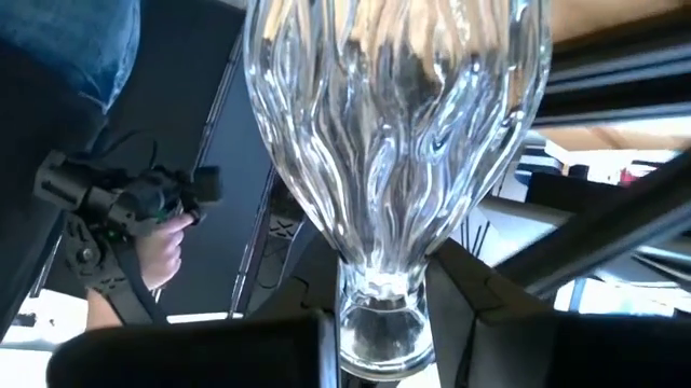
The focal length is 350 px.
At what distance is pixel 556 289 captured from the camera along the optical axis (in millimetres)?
159

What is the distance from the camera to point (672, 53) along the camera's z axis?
0.156 meters

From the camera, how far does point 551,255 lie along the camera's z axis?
159 mm

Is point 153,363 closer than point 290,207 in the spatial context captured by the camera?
Yes

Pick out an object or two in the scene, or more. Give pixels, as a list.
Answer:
- clear ribbed glass vase (394, 151)

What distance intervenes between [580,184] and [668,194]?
0.296 m

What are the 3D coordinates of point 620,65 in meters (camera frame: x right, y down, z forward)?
(0.136, -0.062, 0.171)

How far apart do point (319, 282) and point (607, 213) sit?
0.135 meters

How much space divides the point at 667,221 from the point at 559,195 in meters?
0.287

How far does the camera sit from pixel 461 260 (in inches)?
3.26

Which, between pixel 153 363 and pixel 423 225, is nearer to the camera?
pixel 153 363

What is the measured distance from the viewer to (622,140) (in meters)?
0.284

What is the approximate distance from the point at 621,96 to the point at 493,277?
196 mm

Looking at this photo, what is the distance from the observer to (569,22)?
7.17 inches

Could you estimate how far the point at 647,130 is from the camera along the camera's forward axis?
0.255 metres

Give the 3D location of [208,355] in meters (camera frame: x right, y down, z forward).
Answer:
(-0.015, 0.018, 0.038)

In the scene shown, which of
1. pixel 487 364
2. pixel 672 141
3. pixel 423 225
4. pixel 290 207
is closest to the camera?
pixel 487 364

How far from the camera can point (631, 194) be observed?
0.141 m
